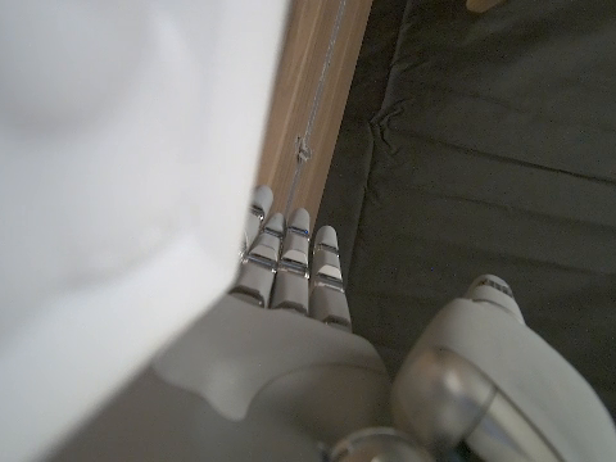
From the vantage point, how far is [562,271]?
509 millimetres

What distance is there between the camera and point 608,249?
505 mm

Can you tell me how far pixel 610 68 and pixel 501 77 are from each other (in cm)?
21.8

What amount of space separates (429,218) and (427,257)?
0.228 ft

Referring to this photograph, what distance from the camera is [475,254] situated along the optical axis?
52.6cm

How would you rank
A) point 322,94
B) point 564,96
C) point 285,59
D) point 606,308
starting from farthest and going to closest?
point 564,96 > point 606,308 > point 322,94 > point 285,59

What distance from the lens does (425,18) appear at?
59.0cm

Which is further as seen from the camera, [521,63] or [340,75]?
[521,63]

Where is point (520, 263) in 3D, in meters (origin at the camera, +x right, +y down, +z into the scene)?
(0.409, 0.059, 0.517)

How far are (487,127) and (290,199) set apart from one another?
0.482m

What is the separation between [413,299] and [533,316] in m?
0.227

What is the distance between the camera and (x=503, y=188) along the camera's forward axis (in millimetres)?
535

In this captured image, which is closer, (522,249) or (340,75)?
(340,75)

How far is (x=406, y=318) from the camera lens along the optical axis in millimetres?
526

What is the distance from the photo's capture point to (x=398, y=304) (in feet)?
1.739

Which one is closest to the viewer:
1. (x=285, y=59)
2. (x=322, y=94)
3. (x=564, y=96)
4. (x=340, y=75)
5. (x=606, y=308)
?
(x=285, y=59)

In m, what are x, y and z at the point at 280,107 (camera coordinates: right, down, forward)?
(-0.018, -0.079, 0.203)

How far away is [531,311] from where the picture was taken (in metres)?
0.507

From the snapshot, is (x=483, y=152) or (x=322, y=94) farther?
(x=483, y=152)

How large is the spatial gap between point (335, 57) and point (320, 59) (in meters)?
0.083

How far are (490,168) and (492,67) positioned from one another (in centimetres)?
19.6

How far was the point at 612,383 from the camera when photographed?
0.482 metres

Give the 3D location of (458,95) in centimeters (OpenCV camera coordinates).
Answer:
(30.7, -25.3, 56.5)
